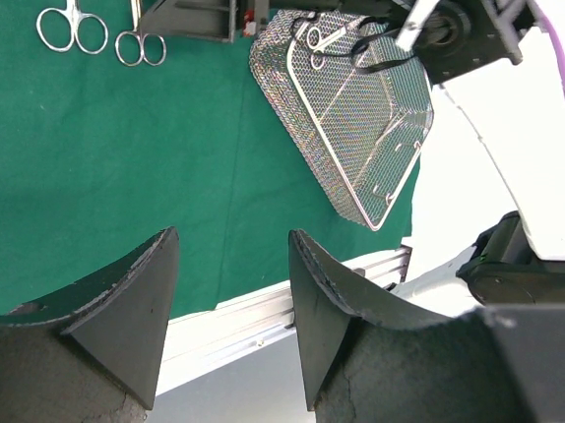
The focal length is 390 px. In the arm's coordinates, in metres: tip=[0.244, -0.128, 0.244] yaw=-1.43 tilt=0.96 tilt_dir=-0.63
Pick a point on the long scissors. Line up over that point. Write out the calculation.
Long scissors: at (316, 43)
Spot straight below the gripper: (42, 159)
Gap right in the picture ≈ 0.341 m
Gap up in the picture ≈ 0.113 m
Picture right, in the arm's axes = (cos(yaw), sin(yaw)) = (cos(-1.43), sin(-1.43)) = (0.140, -0.990)
Picture up, in the arm's axes = (-sin(yaw), cos(yaw)) = (0.990, 0.140)
Move = gap right × picture right + gap up × picture up = 0.341 × (0.140, -0.990) + 0.113 × (0.990, 0.140) = (0.160, -0.322) m
Target = tip + move = (0.244, -0.128) + (0.160, -0.322) = (0.404, -0.450) m
Length of the move = √(0.160² + (-0.322)²) = 0.360 m
Lined up before moving (within 0.02 m)? 0.360 ≥ 0.02, so no
